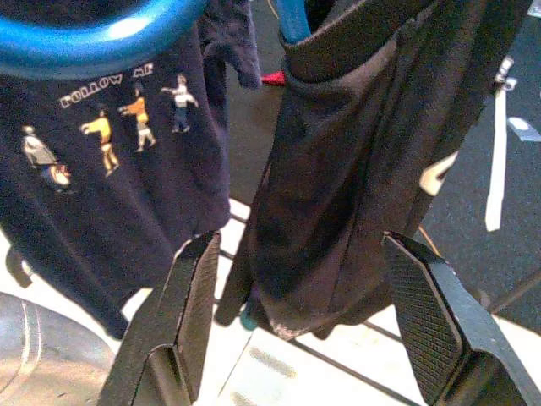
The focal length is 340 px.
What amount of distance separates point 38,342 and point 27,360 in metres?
0.015

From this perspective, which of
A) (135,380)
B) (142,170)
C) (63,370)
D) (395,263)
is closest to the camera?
(135,380)

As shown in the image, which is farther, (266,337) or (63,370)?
(266,337)

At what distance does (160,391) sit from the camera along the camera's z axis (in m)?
0.067

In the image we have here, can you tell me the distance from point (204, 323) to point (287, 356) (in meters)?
0.766

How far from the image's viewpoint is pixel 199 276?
8.5 cm

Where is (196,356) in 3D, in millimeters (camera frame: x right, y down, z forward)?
(-17, 36, 78)

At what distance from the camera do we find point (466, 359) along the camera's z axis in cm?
6.8

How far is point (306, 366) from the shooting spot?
76.2cm

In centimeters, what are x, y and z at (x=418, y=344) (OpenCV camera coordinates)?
(3.6, 3.6, 8.3)

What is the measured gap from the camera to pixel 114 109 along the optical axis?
0.402m

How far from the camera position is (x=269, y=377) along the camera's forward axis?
29.57 inches

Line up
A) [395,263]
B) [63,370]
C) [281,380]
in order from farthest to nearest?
[281,380] > [63,370] > [395,263]

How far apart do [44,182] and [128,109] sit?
0.125 metres

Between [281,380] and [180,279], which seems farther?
[281,380]

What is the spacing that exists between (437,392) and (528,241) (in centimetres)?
113.9

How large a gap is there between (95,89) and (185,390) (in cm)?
38.3

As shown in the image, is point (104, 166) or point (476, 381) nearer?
point (476, 381)

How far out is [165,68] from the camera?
0.419 metres

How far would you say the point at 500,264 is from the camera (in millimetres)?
919

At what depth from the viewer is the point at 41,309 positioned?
1.059ft

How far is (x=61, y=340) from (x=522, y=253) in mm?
1093

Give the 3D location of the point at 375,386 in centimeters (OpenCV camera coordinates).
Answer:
(22.6, 40.8, 73.8)
